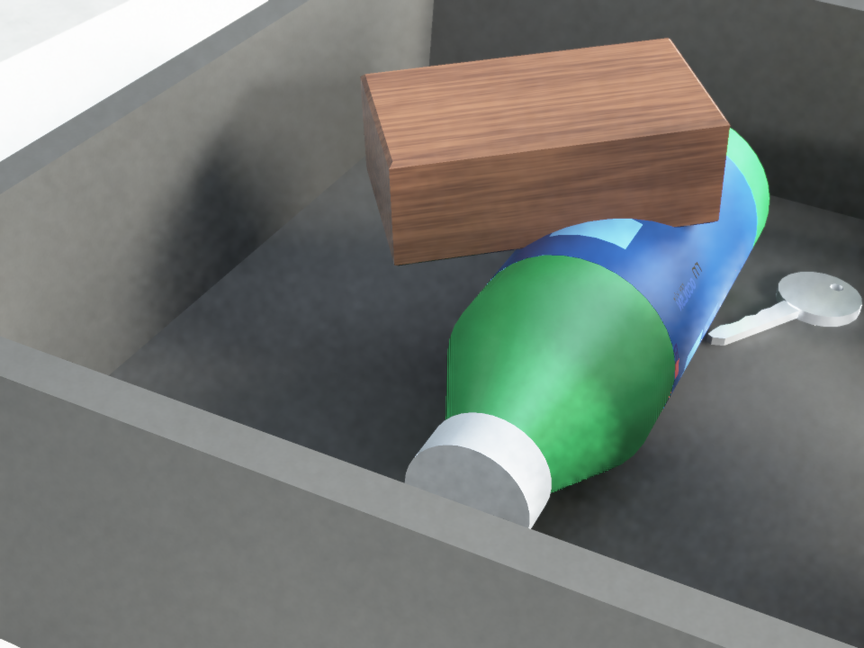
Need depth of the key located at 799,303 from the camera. 427mm
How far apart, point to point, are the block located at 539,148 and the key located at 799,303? 127mm
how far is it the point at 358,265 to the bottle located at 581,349 130mm
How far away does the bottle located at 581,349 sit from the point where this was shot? 321mm
